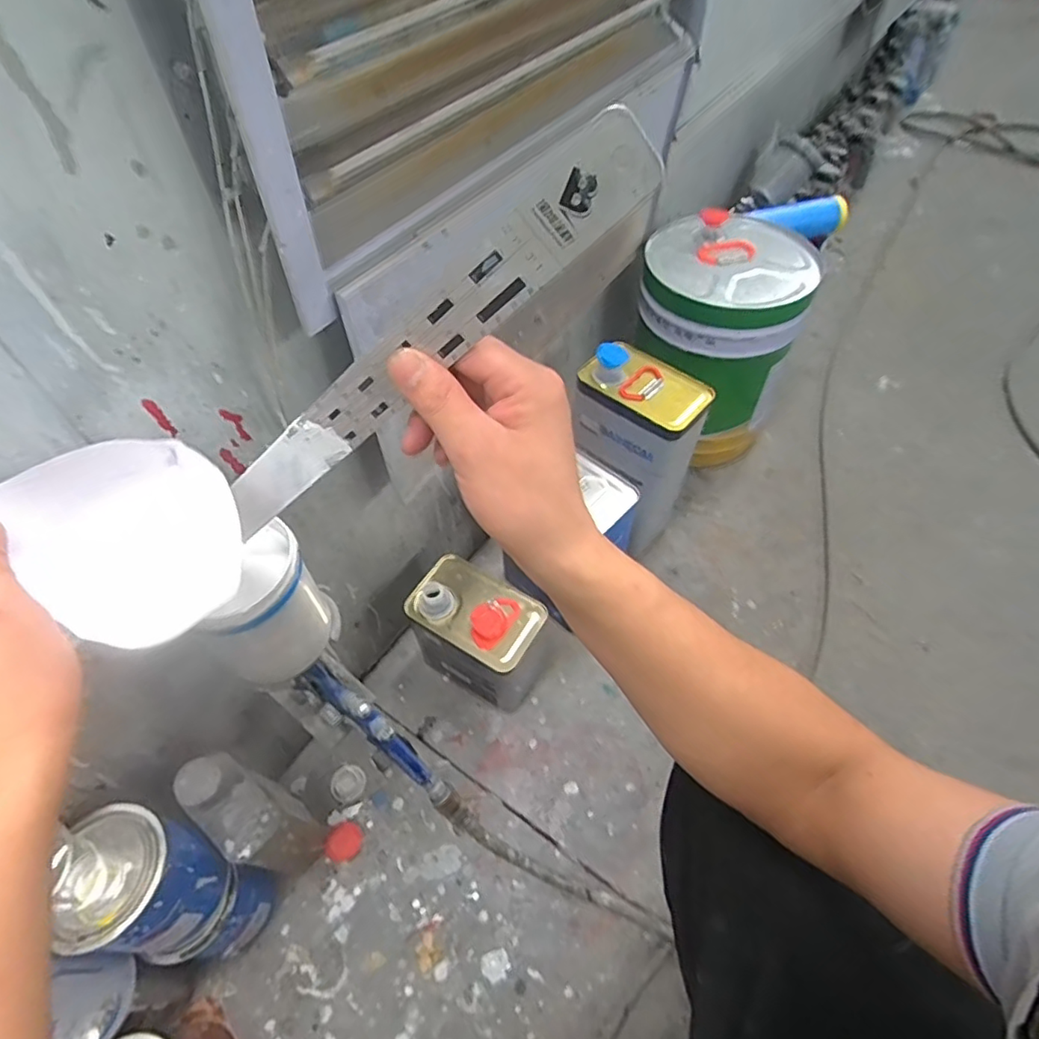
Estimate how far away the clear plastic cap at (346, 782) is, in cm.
77.9
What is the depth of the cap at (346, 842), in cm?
73.5
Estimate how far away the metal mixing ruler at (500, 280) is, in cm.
29.6
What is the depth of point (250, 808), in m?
0.631
